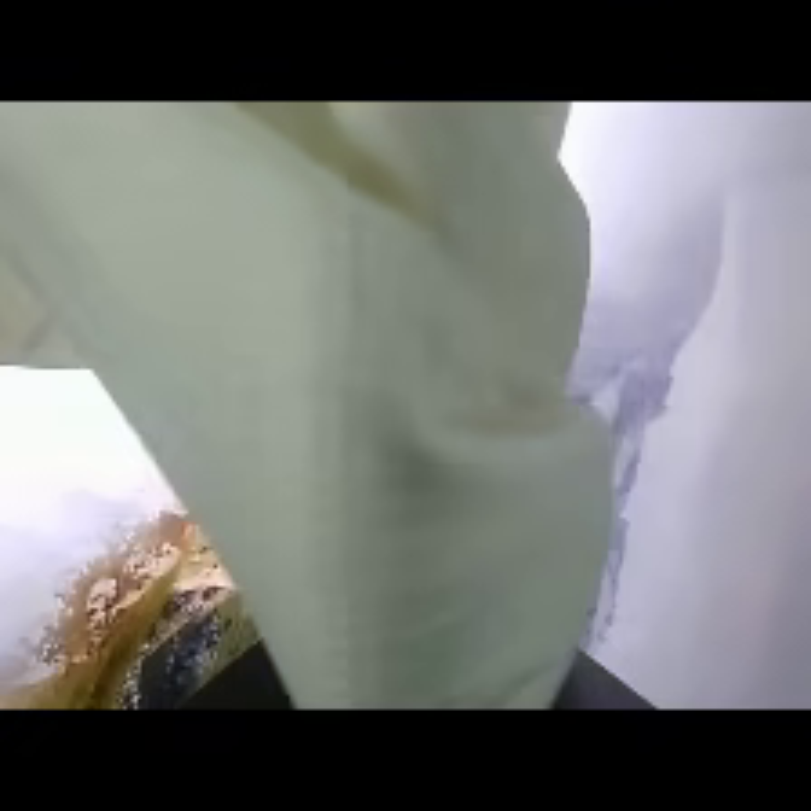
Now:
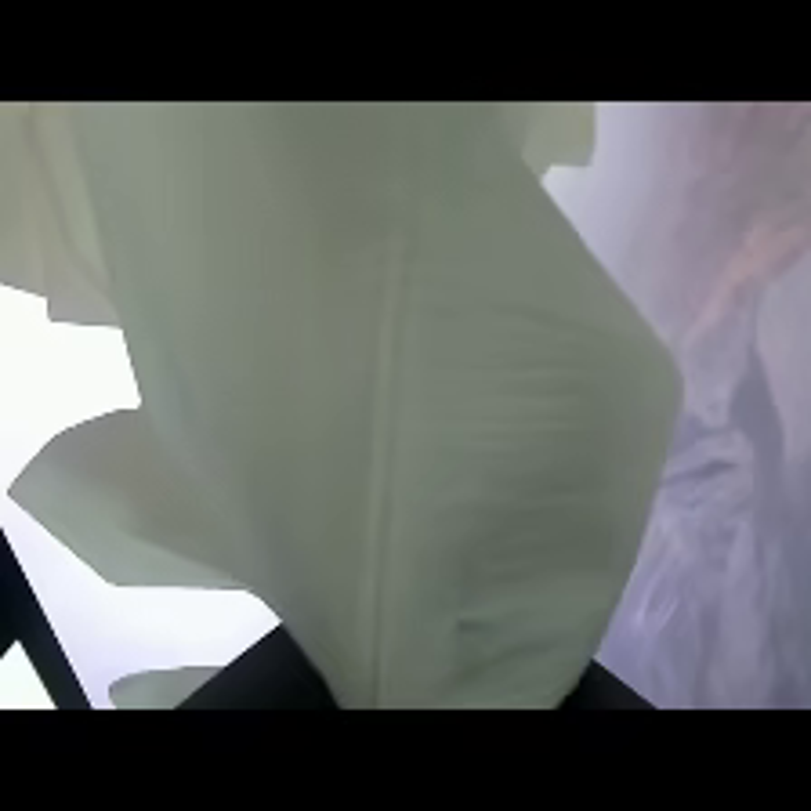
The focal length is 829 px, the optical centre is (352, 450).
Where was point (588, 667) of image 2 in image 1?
on the gripper
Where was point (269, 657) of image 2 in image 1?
on the gripper
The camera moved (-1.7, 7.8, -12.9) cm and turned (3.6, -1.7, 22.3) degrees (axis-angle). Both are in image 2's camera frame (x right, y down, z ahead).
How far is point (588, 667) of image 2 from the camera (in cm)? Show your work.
Same point in image 1: it moves with the camera, so can't triangulate
Depth ≈ 11.4 cm
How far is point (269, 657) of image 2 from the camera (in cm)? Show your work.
Same point in image 1: it moves with the camera, so can't triangulate
Depth ≈ 11.4 cm
